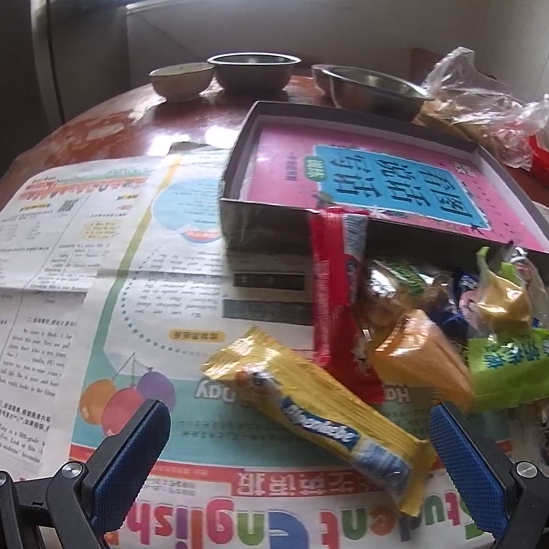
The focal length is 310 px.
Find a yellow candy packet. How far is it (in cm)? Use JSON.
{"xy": [323, 417], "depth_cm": 12.9}
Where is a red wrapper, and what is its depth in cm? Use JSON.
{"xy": [339, 301], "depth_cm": 15.0}
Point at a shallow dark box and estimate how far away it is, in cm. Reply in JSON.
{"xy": [268, 220], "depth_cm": 18.3}
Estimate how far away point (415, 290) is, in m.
0.161
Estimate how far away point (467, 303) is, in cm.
17.0
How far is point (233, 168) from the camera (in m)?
0.215
